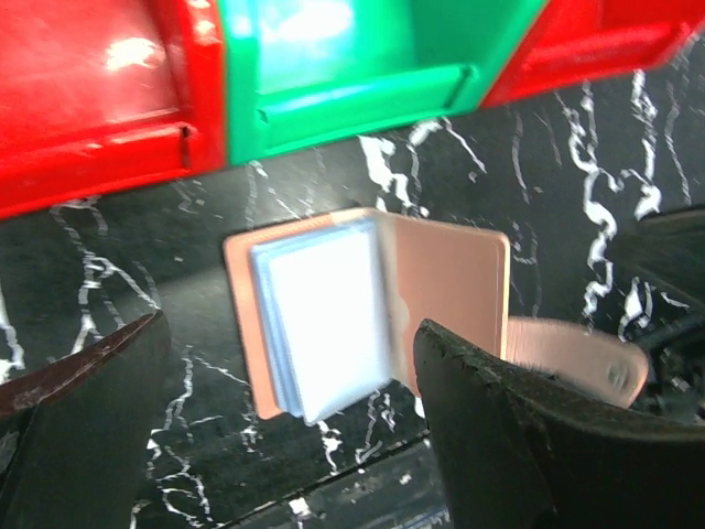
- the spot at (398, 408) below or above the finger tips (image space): below
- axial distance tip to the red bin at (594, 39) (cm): 14
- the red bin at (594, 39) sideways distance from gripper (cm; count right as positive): 14
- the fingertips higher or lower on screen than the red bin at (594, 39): lower
